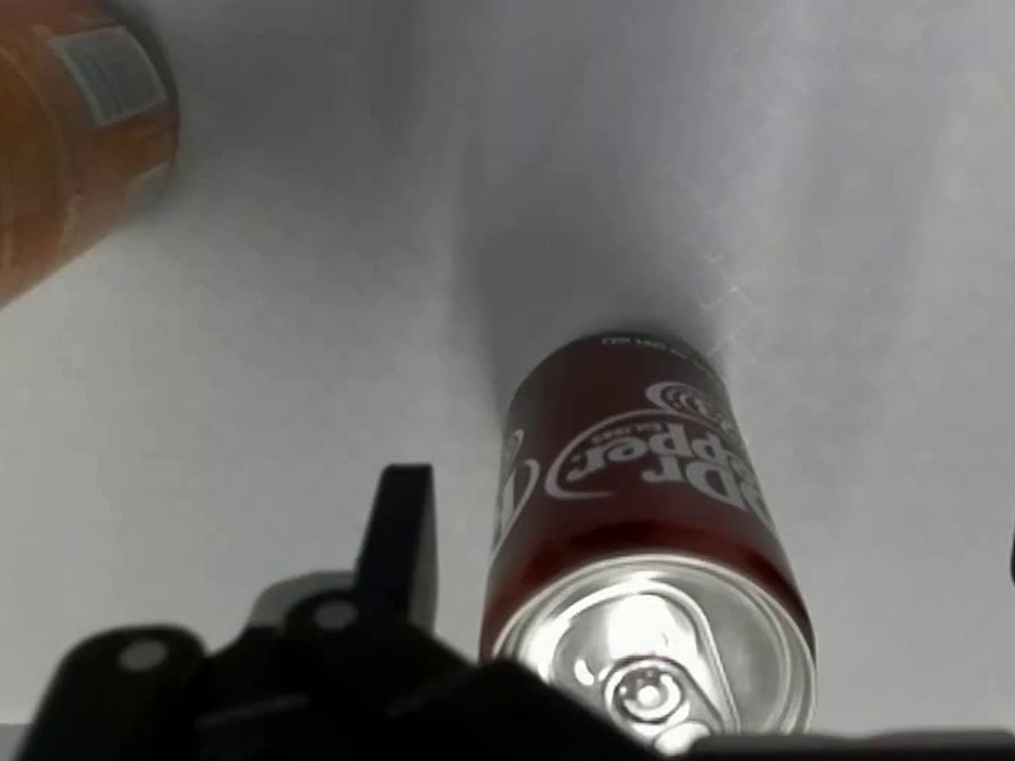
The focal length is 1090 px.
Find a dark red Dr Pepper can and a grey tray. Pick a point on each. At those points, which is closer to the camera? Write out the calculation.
Dark red Dr Pepper can: at (641, 586), depth ≈ 17.0 cm
Grey tray: at (932, 126), depth ≈ 24.5 cm
Compare the depths: 17.0 < 24.5
Answer: dark red Dr Pepper can
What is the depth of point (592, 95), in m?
0.245
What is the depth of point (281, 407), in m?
0.276
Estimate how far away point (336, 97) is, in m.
0.247
